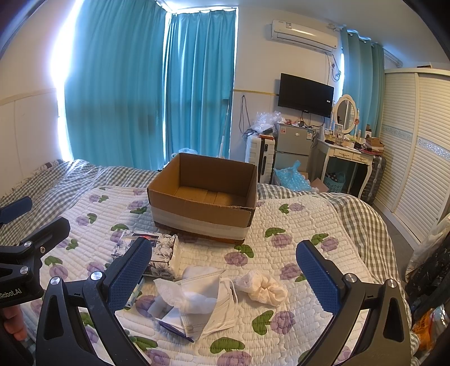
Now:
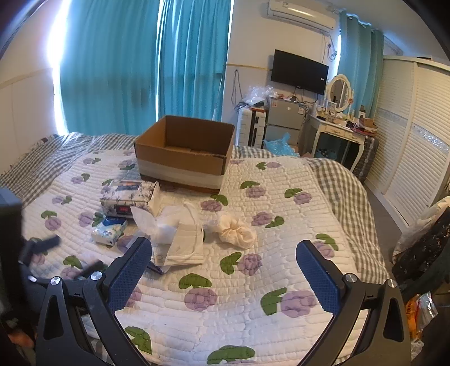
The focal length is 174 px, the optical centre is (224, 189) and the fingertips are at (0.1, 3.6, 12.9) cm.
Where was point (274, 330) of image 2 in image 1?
out of view
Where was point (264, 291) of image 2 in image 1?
[300, 350]
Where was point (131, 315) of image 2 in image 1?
out of view
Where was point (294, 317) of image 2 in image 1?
out of view
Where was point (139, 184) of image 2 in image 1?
[156, 239]
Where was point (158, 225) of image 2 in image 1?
[186, 295]
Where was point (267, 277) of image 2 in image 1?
[302, 336]
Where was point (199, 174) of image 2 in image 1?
[223, 227]
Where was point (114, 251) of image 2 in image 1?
[133, 314]
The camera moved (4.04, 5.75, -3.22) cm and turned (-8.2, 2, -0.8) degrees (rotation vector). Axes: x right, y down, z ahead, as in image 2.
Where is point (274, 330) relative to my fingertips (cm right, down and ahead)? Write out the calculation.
Same point in image 1: out of view, so can't triangulate
Estimated depth ~ 13.6 cm
Right of the camera ~ 5.5 cm
Down from the camera ~ 15.4 cm
From the fingertips = (right, down, depth) - fingertips = (5.5, 15.4, 13.6) - (0.1, 3.6, 12.9) = (5.4, 11.8, 0.7) cm
Between the fingers? no
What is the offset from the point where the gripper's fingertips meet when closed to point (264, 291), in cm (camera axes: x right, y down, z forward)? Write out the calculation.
Same point in image 1: (300, 350)
Lens distortion: too large to triangulate
Estimated depth ~ 20.2 cm
Right of the camera ~ 5.4 cm
Down from the camera ~ 13.9 cm
From the fingertips = (right, down, depth) - fingertips = (5.4, 13.9, 20.2) - (0.1, 3.6, 12.9) = (5.3, 10.3, 7.3) cm
Between the fingers? no
